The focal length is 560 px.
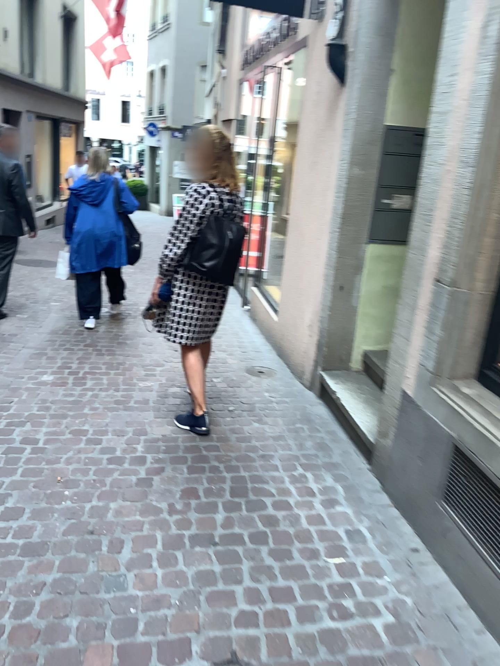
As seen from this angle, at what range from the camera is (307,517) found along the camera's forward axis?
2355 mm

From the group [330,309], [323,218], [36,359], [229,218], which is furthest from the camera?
[36,359]

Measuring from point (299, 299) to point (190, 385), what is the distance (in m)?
1.37

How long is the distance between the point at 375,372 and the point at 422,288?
4.00 ft

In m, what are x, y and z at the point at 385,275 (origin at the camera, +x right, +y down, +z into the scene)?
(0.85, -0.31, 3.47)

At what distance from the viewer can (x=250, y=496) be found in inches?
97.6

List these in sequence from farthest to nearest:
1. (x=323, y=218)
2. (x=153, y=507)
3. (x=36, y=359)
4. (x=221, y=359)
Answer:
(x=221, y=359) → (x=36, y=359) → (x=323, y=218) → (x=153, y=507)

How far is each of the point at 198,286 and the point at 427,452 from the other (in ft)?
4.61

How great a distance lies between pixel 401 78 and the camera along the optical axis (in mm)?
3090

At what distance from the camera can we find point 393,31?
3062 mm

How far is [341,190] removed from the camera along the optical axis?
3.27 meters

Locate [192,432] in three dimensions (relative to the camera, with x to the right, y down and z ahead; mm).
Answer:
(-311, 587, 3066)

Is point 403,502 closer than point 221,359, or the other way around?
point 403,502

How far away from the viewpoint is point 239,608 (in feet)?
5.96

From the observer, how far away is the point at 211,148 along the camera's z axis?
9.47ft

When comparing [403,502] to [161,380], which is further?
[161,380]

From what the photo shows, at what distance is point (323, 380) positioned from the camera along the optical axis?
11.7 ft

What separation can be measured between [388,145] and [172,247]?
141 centimetres

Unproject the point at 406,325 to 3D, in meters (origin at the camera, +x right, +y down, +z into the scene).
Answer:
(0.67, 0.00, 2.38)

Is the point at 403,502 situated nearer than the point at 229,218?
Yes

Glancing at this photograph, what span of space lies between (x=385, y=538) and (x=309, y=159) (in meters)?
2.78

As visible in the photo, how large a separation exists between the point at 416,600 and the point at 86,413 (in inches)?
81.9

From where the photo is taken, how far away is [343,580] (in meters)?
1.98
